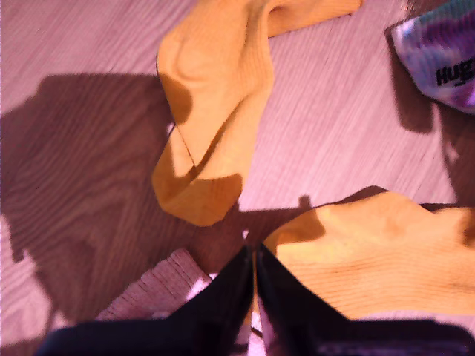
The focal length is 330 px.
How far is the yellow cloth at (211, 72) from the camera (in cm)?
21.2
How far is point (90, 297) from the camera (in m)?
0.202
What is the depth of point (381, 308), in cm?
21.1
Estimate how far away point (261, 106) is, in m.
0.200
